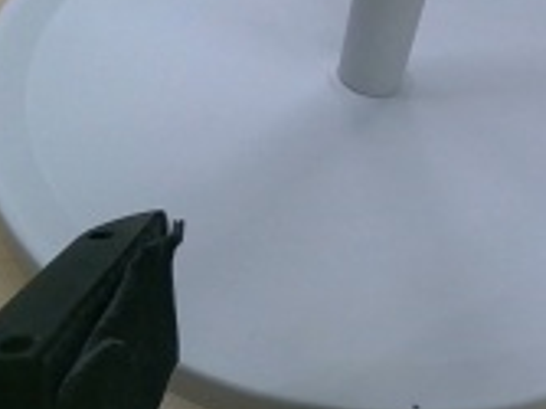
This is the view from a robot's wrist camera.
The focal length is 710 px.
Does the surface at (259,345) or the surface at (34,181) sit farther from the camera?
the surface at (34,181)
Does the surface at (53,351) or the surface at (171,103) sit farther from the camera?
the surface at (171,103)
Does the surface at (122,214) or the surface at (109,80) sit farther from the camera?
the surface at (109,80)
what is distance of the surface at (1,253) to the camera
17.2cm
